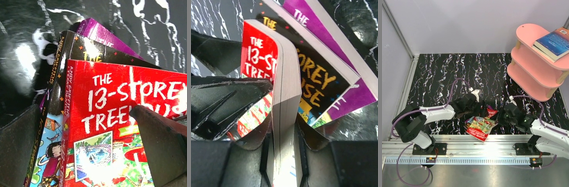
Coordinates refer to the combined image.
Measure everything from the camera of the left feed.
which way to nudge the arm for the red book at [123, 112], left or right Right
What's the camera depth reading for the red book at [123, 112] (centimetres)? 14.3 cm
